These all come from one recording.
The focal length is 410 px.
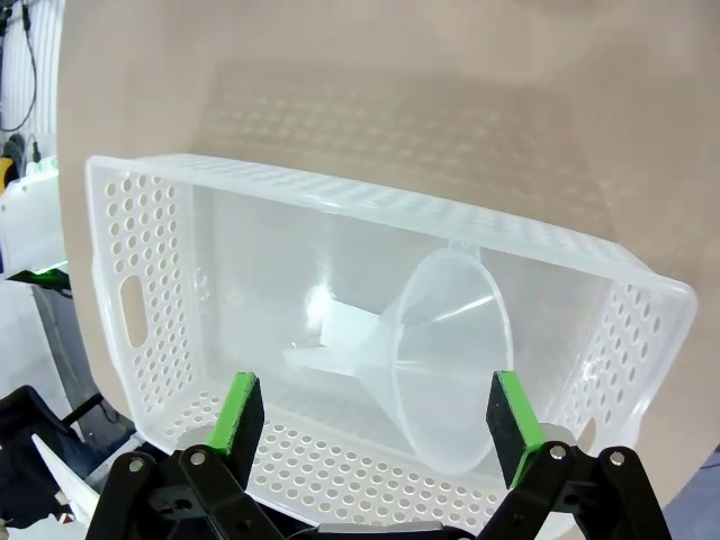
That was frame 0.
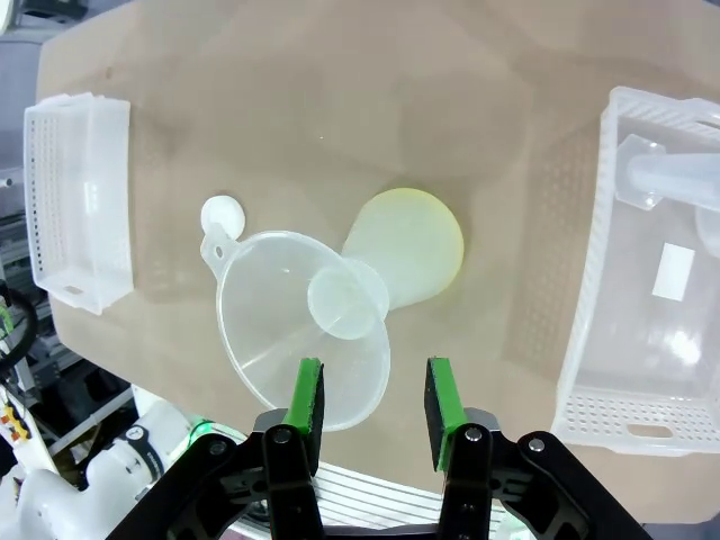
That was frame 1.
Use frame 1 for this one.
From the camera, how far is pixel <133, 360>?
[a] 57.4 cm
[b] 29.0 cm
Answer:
a
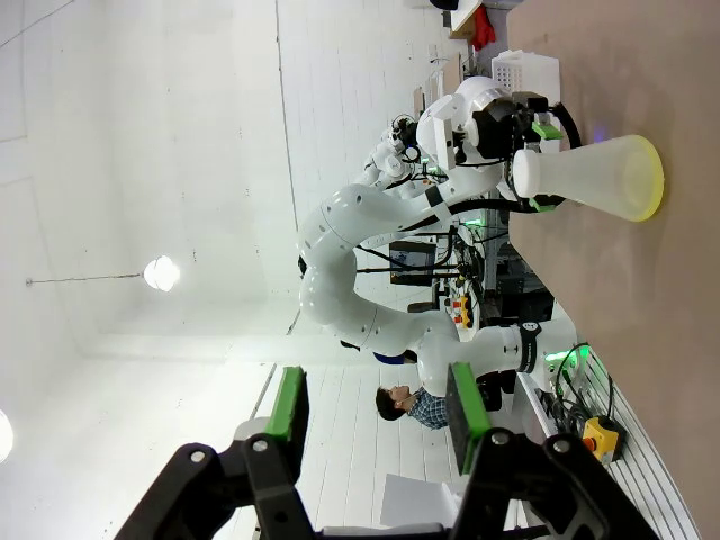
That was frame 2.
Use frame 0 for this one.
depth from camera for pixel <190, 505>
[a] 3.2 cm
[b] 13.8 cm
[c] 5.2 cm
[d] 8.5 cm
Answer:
d
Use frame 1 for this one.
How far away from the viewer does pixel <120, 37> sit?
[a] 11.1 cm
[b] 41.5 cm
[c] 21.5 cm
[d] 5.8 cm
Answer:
b
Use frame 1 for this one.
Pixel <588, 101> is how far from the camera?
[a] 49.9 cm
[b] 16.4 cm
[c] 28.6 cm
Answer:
c
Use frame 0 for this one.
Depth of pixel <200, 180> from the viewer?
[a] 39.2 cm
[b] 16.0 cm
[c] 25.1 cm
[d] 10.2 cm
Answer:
b
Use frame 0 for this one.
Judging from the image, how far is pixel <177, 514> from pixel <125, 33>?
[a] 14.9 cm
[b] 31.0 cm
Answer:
b
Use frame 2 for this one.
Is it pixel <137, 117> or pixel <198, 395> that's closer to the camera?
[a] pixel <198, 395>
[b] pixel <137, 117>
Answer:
a
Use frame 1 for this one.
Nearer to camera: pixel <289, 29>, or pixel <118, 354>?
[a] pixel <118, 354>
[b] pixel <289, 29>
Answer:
b
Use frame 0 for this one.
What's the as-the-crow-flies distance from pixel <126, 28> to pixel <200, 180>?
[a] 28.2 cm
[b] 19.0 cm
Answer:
b
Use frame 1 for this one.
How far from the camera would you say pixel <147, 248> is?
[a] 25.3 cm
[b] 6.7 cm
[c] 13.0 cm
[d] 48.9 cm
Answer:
d
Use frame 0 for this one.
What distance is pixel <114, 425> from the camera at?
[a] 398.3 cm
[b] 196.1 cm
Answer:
b
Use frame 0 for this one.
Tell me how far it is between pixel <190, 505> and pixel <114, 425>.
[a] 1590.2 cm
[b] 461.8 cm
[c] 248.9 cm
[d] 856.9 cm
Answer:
c
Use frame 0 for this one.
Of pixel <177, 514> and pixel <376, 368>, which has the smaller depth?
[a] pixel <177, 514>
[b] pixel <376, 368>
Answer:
a
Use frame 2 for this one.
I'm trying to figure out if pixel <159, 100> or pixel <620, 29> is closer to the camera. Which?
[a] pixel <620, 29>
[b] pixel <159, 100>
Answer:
a
